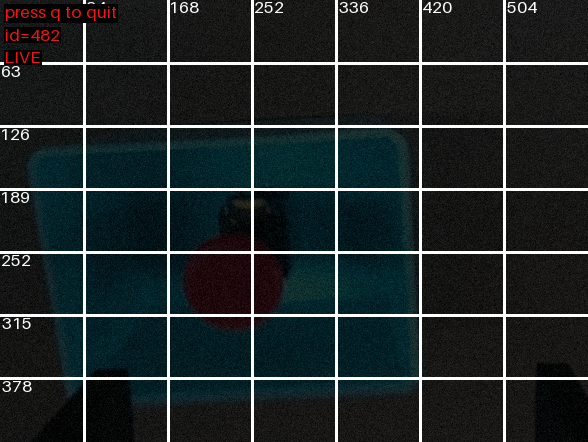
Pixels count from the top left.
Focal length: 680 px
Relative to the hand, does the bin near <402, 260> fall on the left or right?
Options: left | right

right

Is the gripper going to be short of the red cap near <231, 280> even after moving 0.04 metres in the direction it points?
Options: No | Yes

Yes

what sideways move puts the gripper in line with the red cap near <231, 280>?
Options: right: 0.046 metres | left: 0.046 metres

left: 0.046 metres

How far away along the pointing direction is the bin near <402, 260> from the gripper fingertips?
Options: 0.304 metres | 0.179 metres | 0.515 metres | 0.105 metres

0.105 metres

